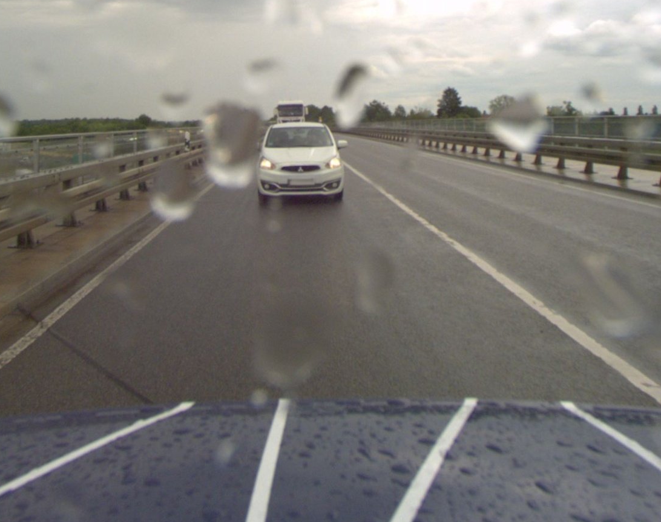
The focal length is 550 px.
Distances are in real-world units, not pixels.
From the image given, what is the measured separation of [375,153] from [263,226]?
17.0 m

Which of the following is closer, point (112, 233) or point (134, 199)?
point (112, 233)

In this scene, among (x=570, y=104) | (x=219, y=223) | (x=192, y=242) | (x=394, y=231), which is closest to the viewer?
(x=192, y=242)

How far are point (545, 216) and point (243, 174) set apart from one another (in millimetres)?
9843

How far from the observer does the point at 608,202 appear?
10.2 metres

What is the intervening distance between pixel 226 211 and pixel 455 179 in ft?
21.6

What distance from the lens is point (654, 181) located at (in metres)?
12.4

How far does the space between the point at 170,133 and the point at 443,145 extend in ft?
41.1

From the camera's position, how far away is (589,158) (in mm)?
12595

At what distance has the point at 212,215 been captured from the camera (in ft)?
32.2

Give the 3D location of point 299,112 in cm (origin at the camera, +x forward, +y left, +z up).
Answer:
(4699, 268, 1282)

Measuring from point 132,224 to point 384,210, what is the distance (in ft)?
14.2

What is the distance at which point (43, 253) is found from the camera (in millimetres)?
6701

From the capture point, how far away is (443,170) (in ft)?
53.7

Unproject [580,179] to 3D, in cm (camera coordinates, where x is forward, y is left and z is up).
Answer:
(1316, -573, 192)

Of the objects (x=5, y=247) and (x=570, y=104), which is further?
(x=570, y=104)

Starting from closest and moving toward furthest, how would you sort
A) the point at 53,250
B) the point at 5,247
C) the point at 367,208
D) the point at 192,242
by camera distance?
1. the point at 5,247
2. the point at 53,250
3. the point at 192,242
4. the point at 367,208

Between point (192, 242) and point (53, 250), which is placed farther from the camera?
point (192, 242)

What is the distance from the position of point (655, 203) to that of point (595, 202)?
2.97 ft

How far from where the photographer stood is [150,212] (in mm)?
9782

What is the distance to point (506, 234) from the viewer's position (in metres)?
7.84

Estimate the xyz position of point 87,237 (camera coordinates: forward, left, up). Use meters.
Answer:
(7.64, 3.42, 0.30)

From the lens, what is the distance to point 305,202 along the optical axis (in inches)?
429
